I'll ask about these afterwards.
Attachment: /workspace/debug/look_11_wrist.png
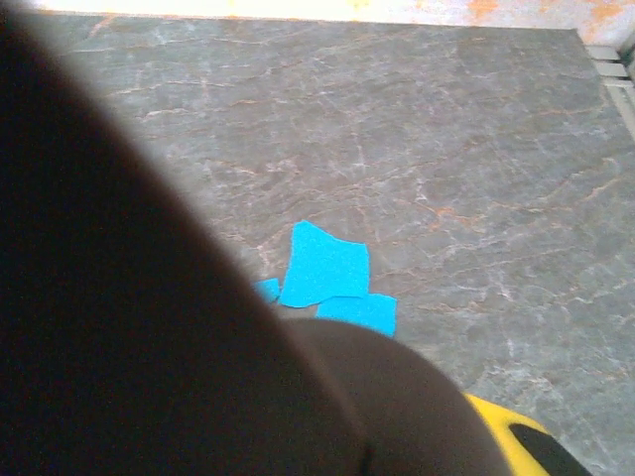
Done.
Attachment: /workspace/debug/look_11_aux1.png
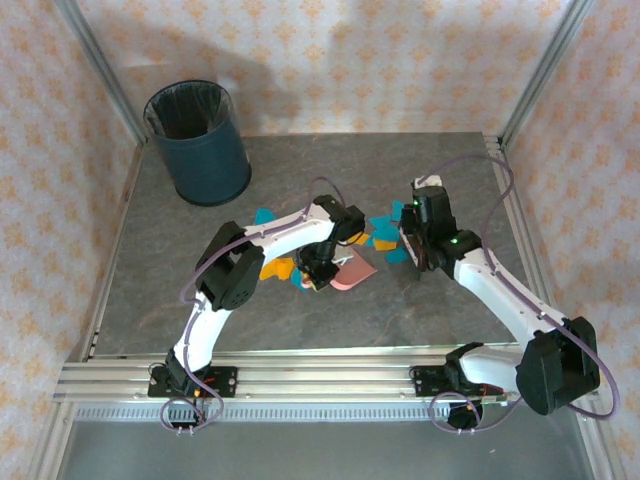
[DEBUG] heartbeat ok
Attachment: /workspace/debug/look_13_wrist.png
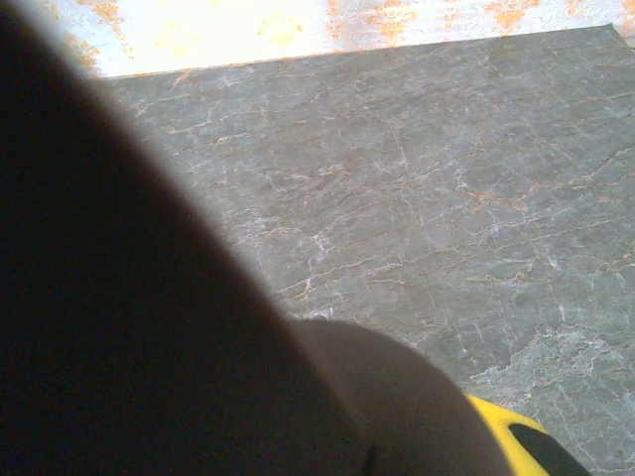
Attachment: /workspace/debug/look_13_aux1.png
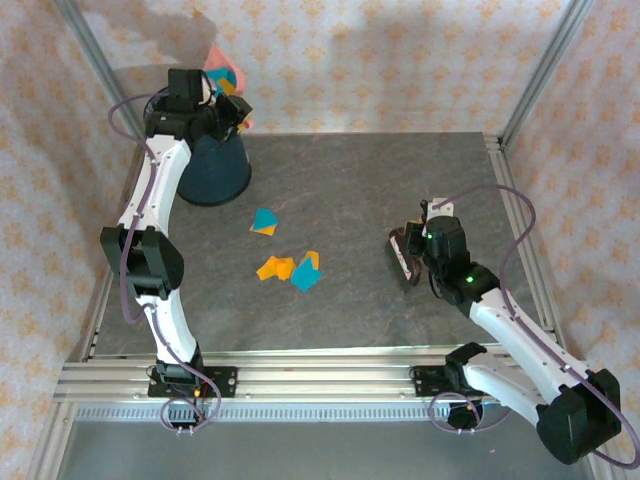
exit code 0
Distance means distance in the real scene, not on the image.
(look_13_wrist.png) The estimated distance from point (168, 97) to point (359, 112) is 25.7 cm.
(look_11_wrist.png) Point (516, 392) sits 26.1 cm from the camera.
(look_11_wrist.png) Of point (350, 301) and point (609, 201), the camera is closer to point (350, 301).
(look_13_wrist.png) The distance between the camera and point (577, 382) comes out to 25.1 cm.
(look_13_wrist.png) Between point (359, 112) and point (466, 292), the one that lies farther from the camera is point (359, 112).
